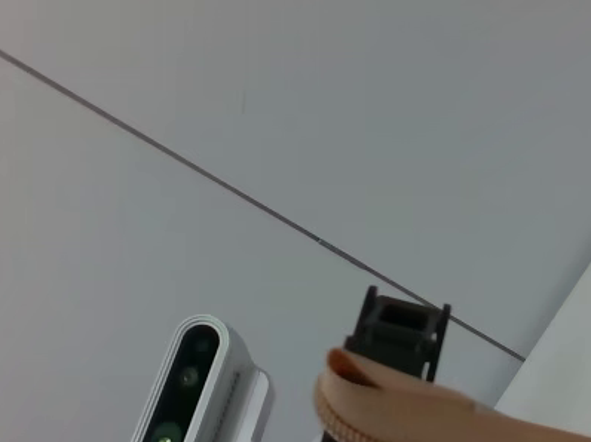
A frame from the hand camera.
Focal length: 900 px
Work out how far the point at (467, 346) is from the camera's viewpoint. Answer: 78.0 cm
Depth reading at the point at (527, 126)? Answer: 74.4 cm
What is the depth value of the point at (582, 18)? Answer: 73.0 cm
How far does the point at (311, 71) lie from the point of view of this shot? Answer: 71.9 cm
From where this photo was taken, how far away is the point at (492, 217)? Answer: 75.8 cm
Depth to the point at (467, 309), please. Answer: 77.3 cm
